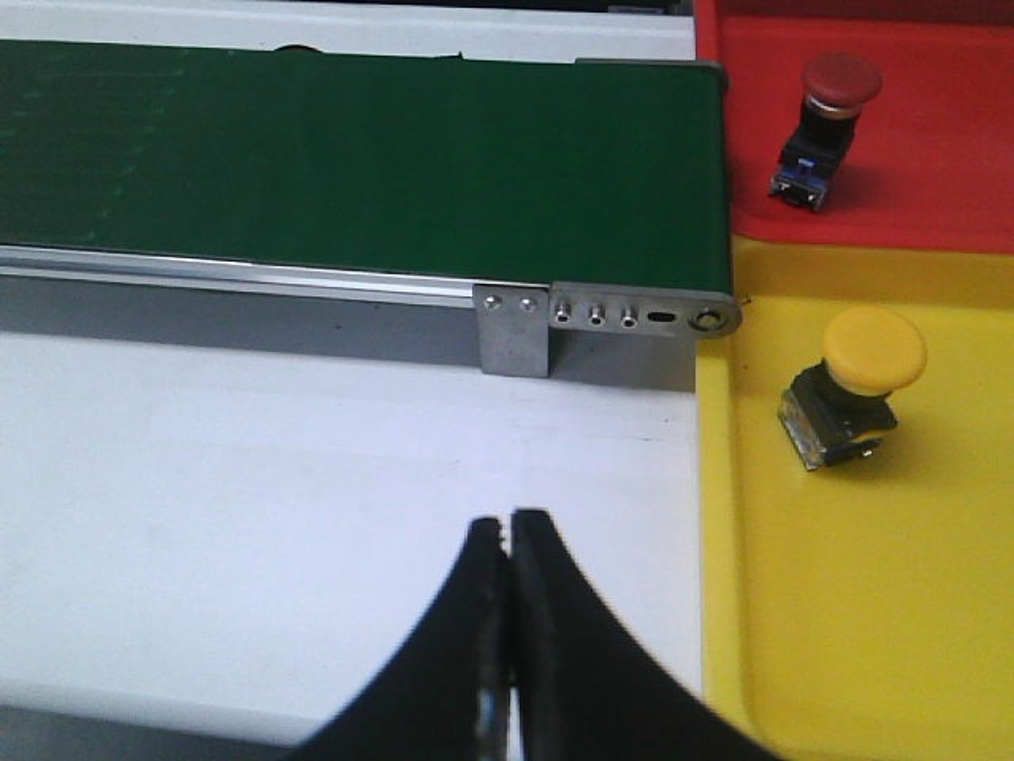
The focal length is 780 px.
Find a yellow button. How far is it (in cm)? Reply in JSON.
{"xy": [875, 349], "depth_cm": 29.8}
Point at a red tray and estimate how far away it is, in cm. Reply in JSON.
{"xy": [924, 181], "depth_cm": 45.0}
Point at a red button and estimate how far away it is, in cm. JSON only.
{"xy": [843, 80], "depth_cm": 38.5}
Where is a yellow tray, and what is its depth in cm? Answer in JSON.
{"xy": [861, 577], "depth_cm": 32.5}
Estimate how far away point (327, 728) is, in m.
0.066
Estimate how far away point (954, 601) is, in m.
0.318
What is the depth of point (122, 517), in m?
0.356
